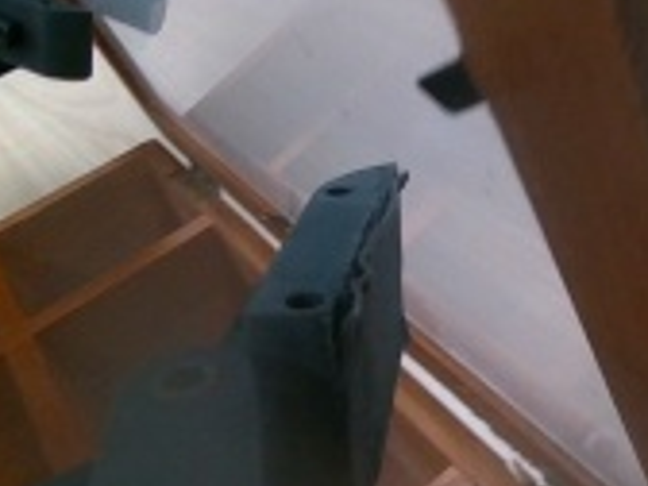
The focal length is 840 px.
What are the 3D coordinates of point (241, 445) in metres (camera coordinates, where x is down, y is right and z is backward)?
(0.014, -0.005, -0.062)

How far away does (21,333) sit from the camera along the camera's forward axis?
0.251 metres

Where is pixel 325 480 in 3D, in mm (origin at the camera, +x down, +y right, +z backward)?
(22, 1, -80)

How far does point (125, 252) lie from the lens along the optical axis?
12.05 inches

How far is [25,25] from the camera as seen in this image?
25.6 centimetres

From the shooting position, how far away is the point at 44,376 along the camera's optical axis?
0.812 feet

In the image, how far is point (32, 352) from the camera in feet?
0.812

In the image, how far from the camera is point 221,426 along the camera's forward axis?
64 mm

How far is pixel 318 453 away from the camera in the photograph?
78 millimetres

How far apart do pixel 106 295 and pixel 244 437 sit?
0.199 m

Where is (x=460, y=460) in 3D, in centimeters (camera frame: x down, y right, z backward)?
(4.3, 2.8, -16.8)

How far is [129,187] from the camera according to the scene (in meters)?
0.308

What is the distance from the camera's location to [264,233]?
0.249 m
